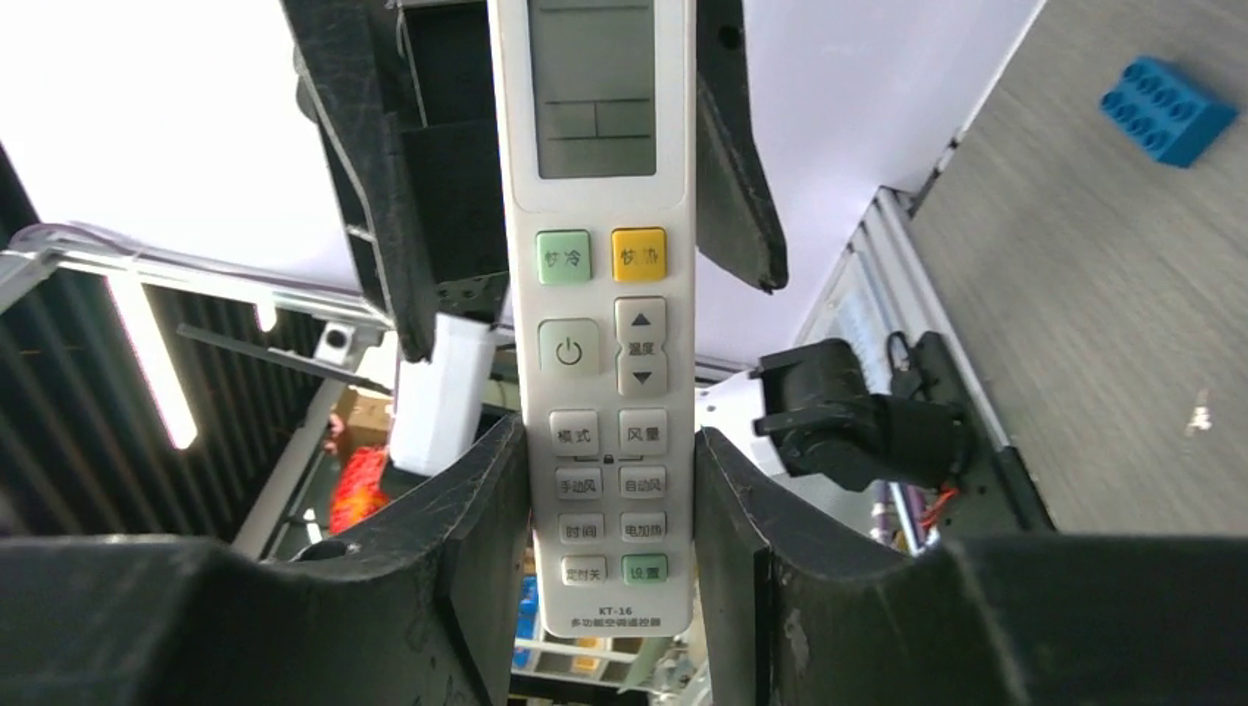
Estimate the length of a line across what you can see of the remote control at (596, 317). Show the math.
True span ≈ 3.5 cm
Opposite edges: (513, 320), (694, 314)
Span in pixels = √((694 − 513)² + (320 − 314)²) = 181 px
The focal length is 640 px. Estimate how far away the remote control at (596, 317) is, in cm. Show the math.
Distance from the camera = focal length × true span ÷ span in pixels = 640 × 3.5 ÷ 181 = 12.4 cm
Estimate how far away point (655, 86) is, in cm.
11.6
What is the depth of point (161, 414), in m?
2.798
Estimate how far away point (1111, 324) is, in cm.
35.4
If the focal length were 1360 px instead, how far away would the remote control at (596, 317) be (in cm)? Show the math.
Distance from the camera = focal length × true span ÷ span in pixels = 1360 × 3.5 ÷ 181 = 26.3 cm
